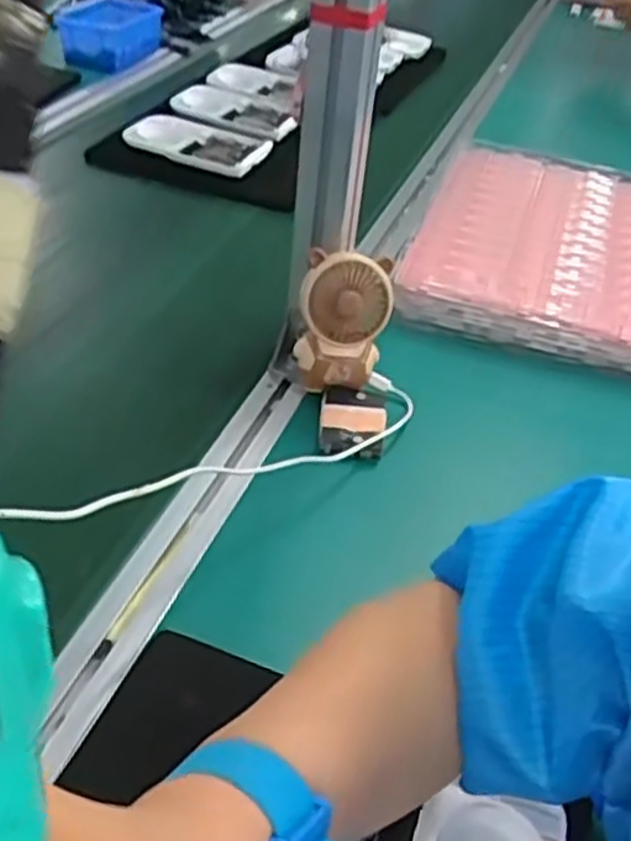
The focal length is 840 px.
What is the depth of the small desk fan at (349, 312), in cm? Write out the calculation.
Endpoints: (341, 250), (342, 387)
True size ~ 10.5 cm
Size in pixels = sqrt((342 - 341)**2 + (387 - 250)**2) = 137 px
Distance = focal length * true size / size in pixels = 840 * 10.5 / 137 = 64.4 cm
